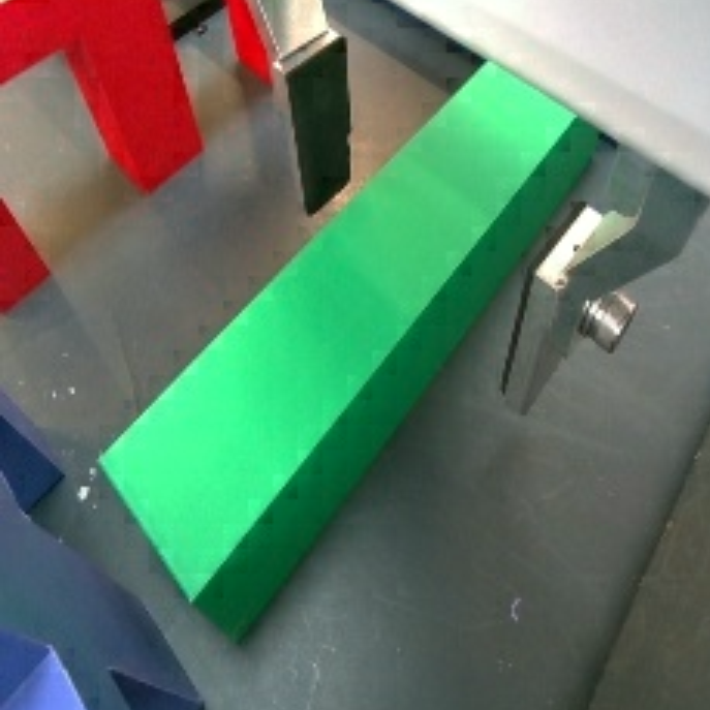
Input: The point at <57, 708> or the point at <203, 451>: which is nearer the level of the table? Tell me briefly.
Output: The point at <203, 451> is lower.
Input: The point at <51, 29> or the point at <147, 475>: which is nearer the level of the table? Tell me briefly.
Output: It's the point at <147, 475>.
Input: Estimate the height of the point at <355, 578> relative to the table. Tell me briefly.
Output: Its height is 0.0 cm.
